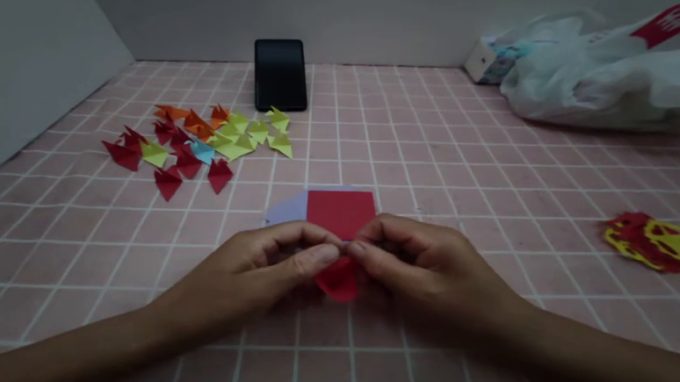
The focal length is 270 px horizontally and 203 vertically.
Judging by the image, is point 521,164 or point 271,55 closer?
point 521,164

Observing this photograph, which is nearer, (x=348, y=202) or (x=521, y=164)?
(x=348, y=202)

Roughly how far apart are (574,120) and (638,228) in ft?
0.632

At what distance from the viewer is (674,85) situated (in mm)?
310

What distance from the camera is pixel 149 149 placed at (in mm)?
315

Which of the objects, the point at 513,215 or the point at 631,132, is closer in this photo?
the point at 513,215

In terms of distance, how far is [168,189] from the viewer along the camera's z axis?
0.936 feet

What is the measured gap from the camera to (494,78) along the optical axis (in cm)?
47.9

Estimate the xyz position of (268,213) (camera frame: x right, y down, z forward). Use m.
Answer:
(-0.075, 0.031, 0.279)

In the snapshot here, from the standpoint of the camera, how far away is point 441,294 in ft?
0.535

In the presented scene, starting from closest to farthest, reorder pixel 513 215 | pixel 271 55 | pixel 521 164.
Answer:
1. pixel 513 215
2. pixel 521 164
3. pixel 271 55

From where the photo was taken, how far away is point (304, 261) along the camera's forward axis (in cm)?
17.3

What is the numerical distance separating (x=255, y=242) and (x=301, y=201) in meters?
0.121

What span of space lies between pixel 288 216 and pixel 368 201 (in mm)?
86

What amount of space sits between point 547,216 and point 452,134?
17.3cm

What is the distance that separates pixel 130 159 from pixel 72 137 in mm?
106

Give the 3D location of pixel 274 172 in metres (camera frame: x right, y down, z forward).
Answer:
(-0.079, -0.029, 0.315)

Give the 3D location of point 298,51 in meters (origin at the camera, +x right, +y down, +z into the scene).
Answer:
(-0.066, -0.293, 0.415)

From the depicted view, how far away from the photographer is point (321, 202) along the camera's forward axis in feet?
0.928

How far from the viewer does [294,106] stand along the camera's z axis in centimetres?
39.8

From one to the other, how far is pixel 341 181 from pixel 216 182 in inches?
5.62

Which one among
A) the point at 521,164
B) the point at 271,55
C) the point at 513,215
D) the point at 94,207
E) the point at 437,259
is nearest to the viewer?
the point at 437,259

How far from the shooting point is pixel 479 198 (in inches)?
12.65
